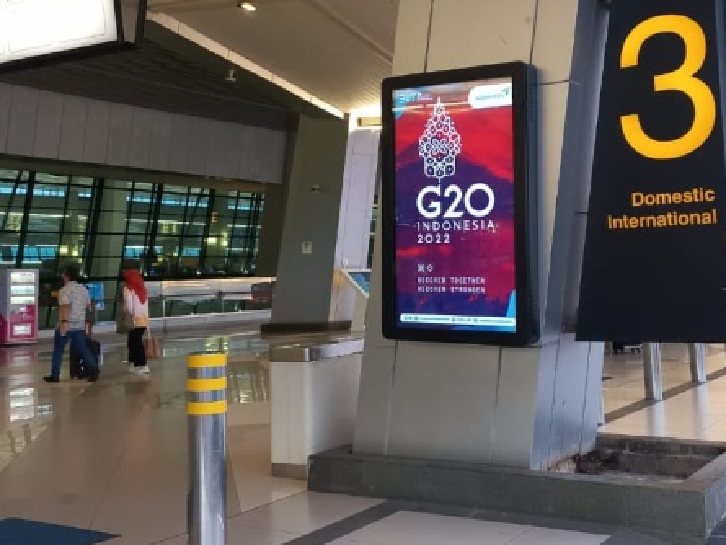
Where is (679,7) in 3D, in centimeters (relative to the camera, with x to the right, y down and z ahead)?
(163, -137, 445)

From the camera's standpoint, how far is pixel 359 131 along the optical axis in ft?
73.3

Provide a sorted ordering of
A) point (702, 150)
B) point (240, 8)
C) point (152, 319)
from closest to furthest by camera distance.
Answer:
point (702, 150), point (240, 8), point (152, 319)

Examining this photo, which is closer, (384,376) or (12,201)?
(384,376)

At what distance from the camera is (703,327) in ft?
14.6

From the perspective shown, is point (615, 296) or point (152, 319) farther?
point (152, 319)

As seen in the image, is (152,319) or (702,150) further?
(152,319)

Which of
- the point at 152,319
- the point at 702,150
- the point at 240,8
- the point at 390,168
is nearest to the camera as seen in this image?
the point at 702,150

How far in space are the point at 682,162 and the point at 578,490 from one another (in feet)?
5.79

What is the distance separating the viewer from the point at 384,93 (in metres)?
5.43

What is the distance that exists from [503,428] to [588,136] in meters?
1.74

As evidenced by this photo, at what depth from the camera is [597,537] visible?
440 cm

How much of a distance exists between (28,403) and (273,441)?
533 centimetres

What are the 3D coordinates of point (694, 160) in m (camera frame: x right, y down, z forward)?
(1.69, -0.57, 4.44)

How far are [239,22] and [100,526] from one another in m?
10.7

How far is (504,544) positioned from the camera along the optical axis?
438cm

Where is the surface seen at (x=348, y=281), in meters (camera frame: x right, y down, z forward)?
(-0.35, 0.20, 22.38)

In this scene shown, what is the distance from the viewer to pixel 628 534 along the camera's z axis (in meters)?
4.42

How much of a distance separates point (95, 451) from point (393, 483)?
3133 mm

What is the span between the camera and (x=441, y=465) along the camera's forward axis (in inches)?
201

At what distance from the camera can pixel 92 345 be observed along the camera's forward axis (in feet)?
42.8

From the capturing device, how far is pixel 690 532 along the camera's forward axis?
435 cm

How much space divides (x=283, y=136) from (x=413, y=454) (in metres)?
20.4
